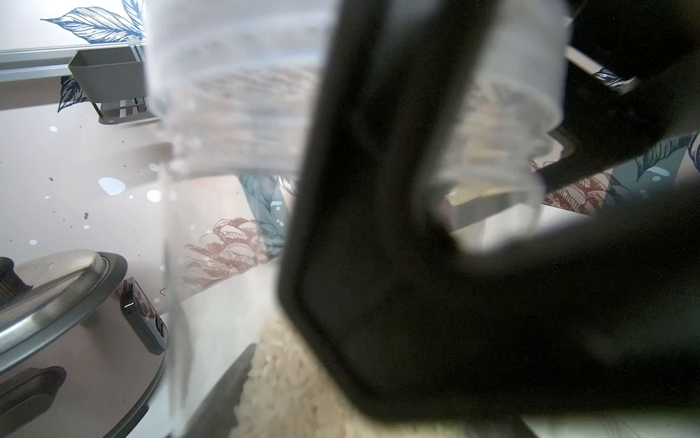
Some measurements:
Prompt: Looking at this photo, what's the depth of the spot at (152,267)?
(a) 28.3 inches (b) 19.6 inches
Response: b

Prompt: How far back from the lens is the spot at (76,285)?
(a) 10.7 inches (b) 7.2 inches
Response: a

Prompt: Range to the spot at (96,91)?
(a) 6.1 inches (b) 20.2 inches (c) 11.1 inches (d) 36.7 inches
Response: c

Prompt: Which sits closer to the camera, the spot at (65,327) or the spot at (154,183), in this frame?
(a) the spot at (154,183) (b) the spot at (65,327)
Response: b

Prompt: i need the depth for the spot at (96,376)
(a) 6.1 inches (b) 10.6 inches
Response: b

Prompt: does the camera sit more than 6 inches from the spot at (81,336)
(a) No (b) Yes
Response: b

Prompt: Could you tell me how far apart the spot at (81,336) and the spot at (152,267) really are?
(a) 10.6 inches (b) 7.2 inches
Response: a

